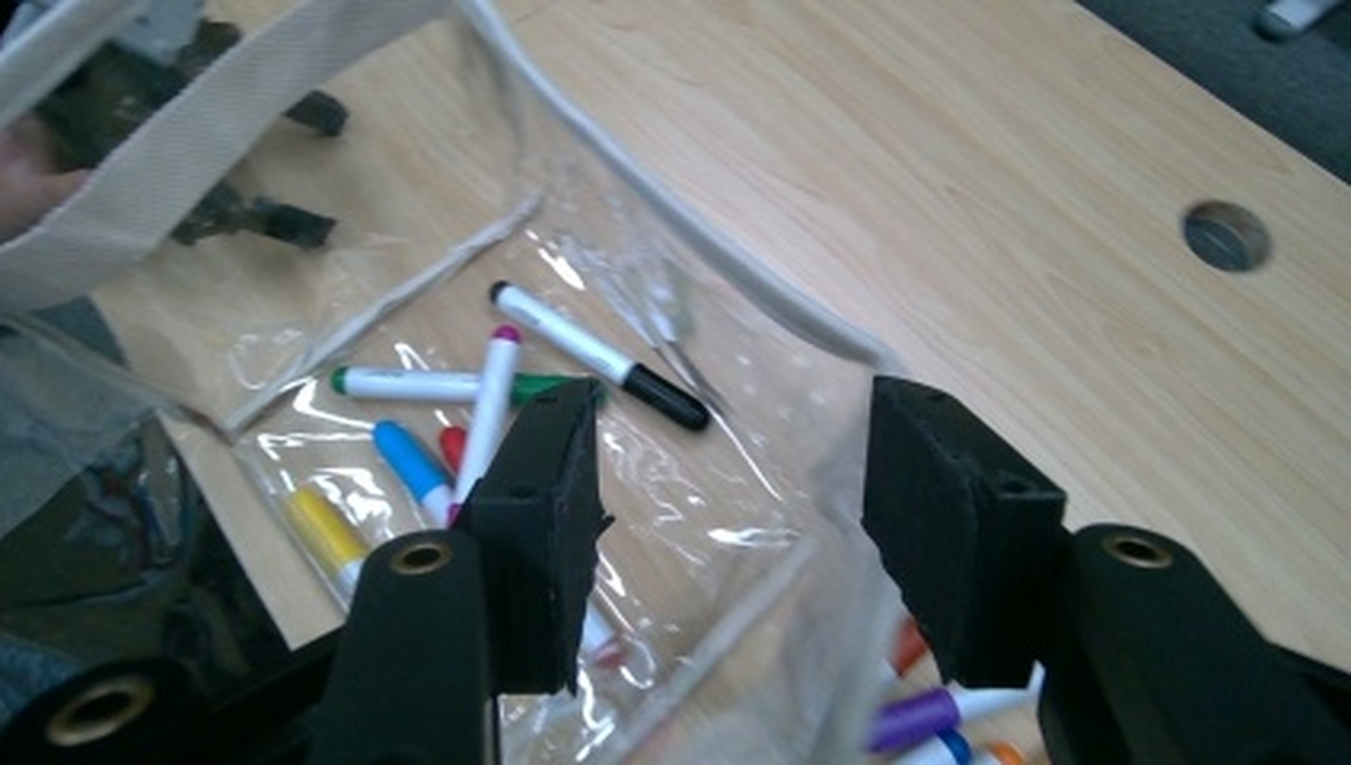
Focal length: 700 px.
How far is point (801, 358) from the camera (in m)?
0.361
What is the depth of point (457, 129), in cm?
42.0
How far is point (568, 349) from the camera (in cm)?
35.2
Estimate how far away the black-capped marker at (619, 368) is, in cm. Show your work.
True span: about 13.2 cm
Edges: (491, 289), (705, 422)
Apparent span = sqrt((705 - 491)^2 + (422 - 289)^2) = 252 px
Depth = focal length * true span / apparent span = 700 * 13.2 / 252 = 36.7 cm
